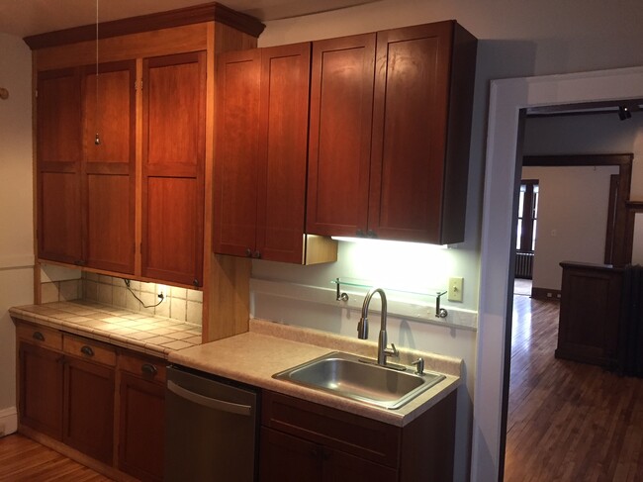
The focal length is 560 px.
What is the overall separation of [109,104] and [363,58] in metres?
1.66

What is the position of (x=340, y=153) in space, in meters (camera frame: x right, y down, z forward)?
(0.09, -0.39, 2.51)

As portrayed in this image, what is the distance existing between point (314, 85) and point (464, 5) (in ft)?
2.45

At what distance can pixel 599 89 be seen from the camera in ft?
7.18

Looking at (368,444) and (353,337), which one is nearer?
(368,444)

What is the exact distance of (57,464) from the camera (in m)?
3.35

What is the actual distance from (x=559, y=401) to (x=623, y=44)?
3.57 metres

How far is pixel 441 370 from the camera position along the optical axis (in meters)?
2.57

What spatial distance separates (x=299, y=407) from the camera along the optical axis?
2318mm

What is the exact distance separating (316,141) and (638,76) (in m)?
1.31

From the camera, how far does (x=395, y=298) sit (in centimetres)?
272

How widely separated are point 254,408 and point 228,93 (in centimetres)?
153

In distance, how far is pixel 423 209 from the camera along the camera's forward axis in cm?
230

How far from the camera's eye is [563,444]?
3988 millimetres

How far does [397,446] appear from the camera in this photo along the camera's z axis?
6.81ft

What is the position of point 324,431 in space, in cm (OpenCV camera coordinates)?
(1, 76, 225)

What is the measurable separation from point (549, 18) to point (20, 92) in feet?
10.5

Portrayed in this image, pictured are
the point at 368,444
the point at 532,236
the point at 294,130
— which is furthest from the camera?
the point at 532,236

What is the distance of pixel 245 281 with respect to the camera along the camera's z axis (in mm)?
3199

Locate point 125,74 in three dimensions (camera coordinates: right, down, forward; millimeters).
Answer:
(-1113, -942, 3199)

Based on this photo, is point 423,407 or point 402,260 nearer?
point 423,407

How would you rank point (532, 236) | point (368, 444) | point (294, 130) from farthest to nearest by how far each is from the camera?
point (532, 236)
point (294, 130)
point (368, 444)

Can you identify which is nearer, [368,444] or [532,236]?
[368,444]
